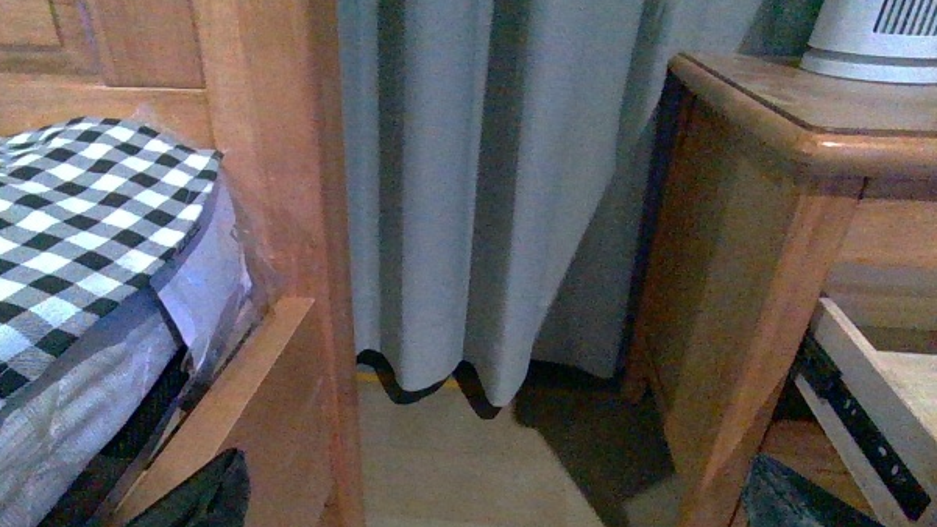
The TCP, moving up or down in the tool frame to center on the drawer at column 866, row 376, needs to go 14.2 cm down.
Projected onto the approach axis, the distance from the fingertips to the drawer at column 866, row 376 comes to 24.9 cm.
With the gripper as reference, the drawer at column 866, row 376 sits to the right.
